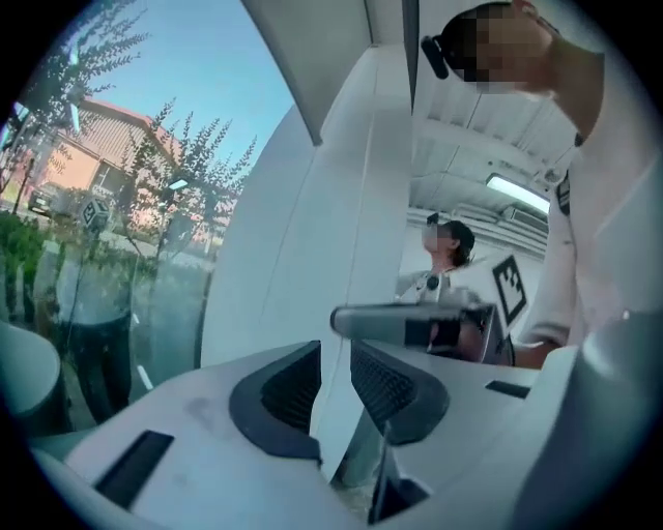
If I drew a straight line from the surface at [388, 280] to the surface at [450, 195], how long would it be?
2619 mm.

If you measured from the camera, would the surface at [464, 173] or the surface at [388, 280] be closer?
The surface at [388, 280].

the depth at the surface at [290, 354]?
83 mm.

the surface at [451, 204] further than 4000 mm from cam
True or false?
False.

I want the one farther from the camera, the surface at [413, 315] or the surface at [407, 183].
The surface at [407, 183].

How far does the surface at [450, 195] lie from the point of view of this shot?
1939 mm.

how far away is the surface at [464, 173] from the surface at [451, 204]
735 mm.

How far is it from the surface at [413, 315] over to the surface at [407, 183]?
250 mm.

